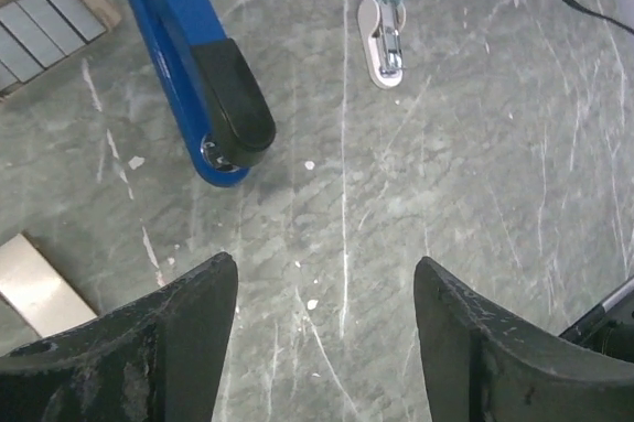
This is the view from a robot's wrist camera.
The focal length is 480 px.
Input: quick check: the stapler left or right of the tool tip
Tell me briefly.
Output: The stapler? left.
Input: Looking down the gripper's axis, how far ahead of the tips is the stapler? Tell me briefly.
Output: 12.8 centimetres from the fingertips.
